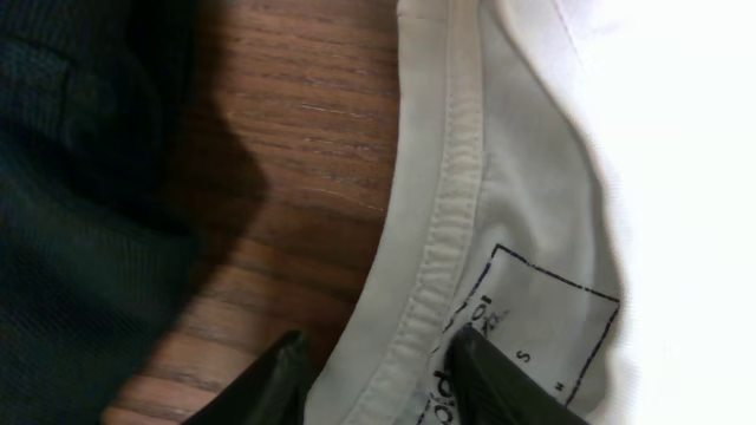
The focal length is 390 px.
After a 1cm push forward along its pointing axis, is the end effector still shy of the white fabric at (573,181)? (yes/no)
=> Yes.
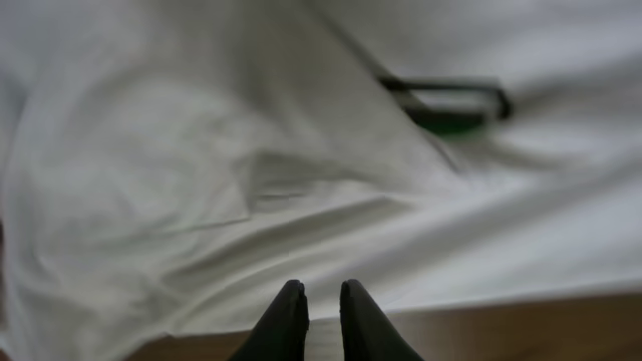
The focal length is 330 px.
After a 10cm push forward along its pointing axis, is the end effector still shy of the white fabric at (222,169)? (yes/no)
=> No.
